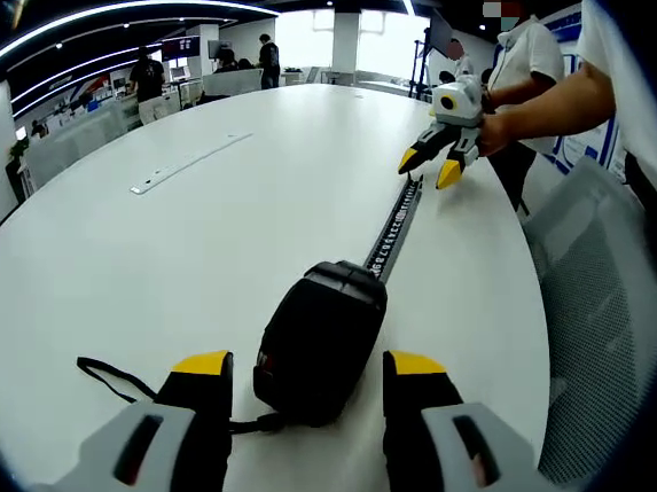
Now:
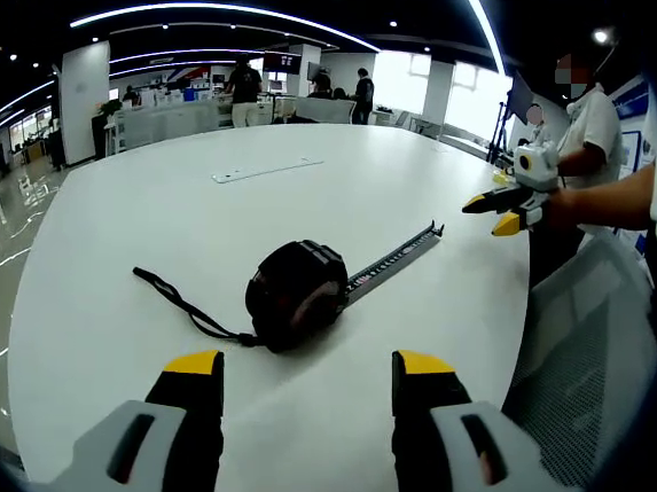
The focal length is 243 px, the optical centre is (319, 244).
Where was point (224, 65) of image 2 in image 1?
[123, 68]
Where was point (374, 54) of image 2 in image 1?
[274, 18]
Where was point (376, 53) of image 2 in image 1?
[276, 17]
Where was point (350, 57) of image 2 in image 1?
[249, 27]
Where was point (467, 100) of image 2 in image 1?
[377, 44]
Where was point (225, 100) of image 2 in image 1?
[129, 101]
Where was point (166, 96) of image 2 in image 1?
[71, 117]
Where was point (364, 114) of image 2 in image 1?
[272, 78]
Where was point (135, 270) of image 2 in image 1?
[81, 360]
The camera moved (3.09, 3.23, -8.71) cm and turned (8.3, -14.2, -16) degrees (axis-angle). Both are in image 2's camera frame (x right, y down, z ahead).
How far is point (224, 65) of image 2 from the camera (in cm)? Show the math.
Same point in image 1: (123, 68)
Lens distortion: too large to triangulate
Depth ≈ 507.2 cm
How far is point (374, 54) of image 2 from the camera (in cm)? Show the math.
Same point in image 1: (274, 18)
Lens distortion: too large to triangulate
Depth ≈ 512.6 cm
